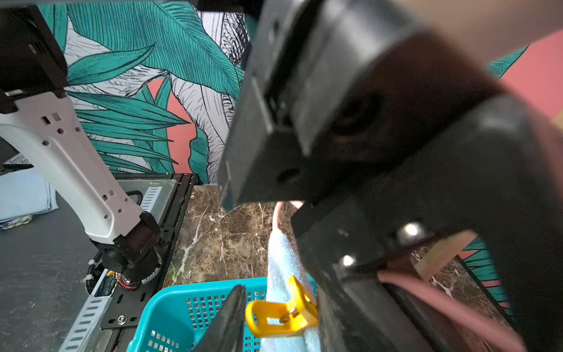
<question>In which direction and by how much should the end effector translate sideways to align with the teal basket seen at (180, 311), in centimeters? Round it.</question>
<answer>Left: 16 centimeters.</answer>
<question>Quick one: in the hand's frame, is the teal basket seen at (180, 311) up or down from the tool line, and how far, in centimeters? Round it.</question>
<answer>Down: 22 centimeters.</answer>
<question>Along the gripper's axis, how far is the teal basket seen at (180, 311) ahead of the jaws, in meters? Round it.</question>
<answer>About 0.13 meters.</answer>
